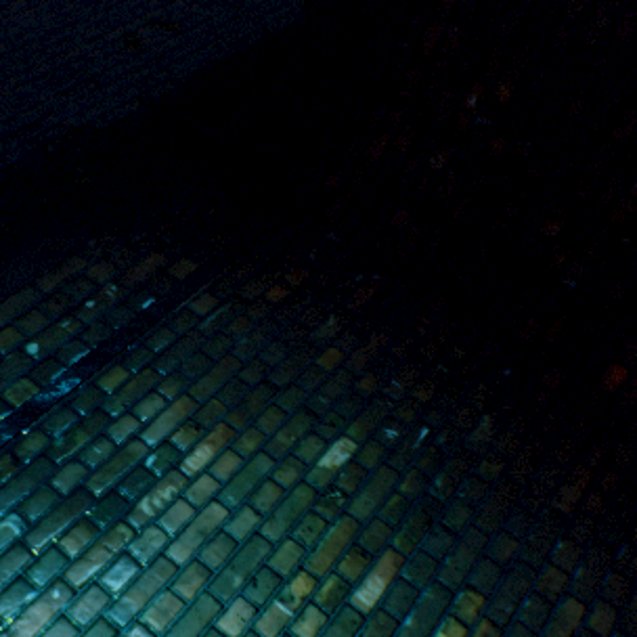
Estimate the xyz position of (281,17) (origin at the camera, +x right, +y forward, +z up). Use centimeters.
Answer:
(-29, 472, 188)

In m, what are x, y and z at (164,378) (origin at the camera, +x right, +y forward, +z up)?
(-0.61, 2.56, -0.24)

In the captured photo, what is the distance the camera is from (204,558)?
2101 millimetres

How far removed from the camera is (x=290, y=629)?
2022 mm

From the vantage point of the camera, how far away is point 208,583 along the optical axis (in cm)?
205

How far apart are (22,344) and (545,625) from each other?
214 centimetres

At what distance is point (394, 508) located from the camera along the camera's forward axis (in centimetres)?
244

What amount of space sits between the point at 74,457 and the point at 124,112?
214 centimetres

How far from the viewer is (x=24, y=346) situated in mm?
2485

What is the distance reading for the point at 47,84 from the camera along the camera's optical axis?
366 cm

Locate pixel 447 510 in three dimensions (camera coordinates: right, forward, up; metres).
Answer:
(0.46, 2.49, -0.71)

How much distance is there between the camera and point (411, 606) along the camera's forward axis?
219 cm

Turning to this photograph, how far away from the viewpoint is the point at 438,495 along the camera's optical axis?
2.52 m

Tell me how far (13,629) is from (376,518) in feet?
4.21

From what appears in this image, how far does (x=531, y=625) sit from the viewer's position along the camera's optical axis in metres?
2.27
